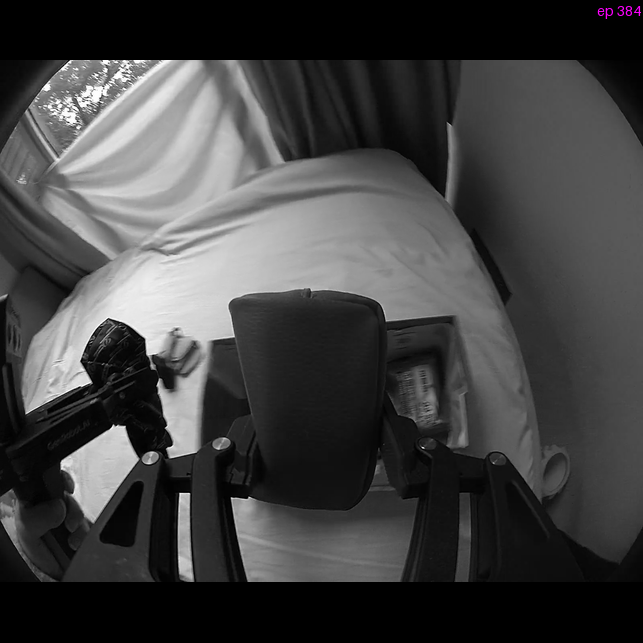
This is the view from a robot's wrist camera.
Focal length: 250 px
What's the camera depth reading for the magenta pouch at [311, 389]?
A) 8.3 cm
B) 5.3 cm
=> A
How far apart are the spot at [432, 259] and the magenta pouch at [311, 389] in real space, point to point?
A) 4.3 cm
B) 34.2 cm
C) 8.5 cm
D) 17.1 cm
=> B
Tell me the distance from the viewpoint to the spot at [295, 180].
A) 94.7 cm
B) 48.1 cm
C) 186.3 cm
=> B
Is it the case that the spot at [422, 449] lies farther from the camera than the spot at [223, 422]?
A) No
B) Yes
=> A
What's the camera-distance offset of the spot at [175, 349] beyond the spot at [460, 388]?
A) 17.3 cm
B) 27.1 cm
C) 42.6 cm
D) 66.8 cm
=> A
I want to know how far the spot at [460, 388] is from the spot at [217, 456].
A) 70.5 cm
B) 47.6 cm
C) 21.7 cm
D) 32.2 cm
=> C
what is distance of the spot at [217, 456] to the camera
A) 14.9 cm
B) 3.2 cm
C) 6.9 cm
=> C
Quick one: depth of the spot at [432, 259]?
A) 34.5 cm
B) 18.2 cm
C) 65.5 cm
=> A
